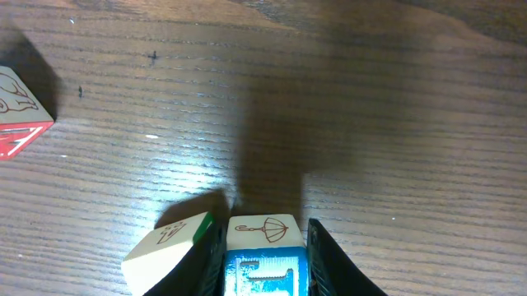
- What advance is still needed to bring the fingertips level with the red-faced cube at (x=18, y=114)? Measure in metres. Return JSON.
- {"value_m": 0.029}
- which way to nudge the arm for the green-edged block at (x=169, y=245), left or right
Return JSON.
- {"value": "left"}
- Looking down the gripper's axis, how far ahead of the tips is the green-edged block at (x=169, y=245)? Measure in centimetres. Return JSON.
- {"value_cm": 0.7}
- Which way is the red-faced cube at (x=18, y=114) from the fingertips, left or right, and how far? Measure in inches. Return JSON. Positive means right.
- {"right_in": -3.8}
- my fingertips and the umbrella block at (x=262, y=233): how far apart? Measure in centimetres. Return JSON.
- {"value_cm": 0.6}
